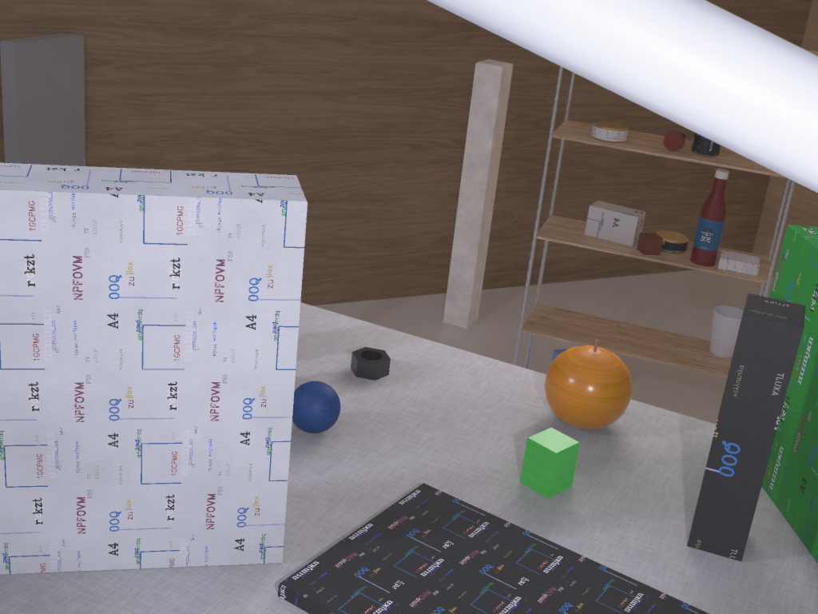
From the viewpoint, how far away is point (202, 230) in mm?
620

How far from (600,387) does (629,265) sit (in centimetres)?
319.1

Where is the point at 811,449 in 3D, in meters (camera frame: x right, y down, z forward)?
(0.302, 0.107, 0.807)

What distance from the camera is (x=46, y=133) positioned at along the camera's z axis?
9.118 ft

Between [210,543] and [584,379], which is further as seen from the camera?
[584,379]

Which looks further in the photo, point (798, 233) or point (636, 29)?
point (798, 233)

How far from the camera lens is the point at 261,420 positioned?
676 mm

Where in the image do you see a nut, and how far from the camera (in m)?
(370,363), 0.985 m

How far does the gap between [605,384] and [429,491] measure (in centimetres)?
19.5

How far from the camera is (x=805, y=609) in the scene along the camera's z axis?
2.415 feet

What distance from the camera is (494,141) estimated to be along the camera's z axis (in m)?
3.19

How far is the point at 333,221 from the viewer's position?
3.37 m

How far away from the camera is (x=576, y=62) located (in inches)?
15.00

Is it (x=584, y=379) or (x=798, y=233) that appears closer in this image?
(x=798, y=233)

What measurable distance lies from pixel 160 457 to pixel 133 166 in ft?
8.11

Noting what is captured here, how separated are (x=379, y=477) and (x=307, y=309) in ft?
1.08

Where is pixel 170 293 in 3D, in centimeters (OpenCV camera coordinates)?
(-14.0, -0.8, 63.1)

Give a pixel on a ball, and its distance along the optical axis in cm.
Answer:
(315, 407), 86.5 cm

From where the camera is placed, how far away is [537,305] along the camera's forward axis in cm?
295.2
